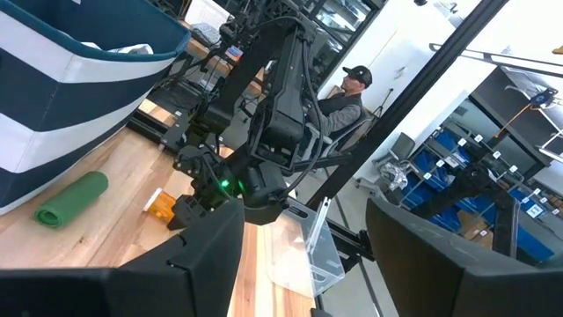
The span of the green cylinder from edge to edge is 4.0 cm.
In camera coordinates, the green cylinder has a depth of 38.5 cm.
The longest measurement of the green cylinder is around 10.8 cm.
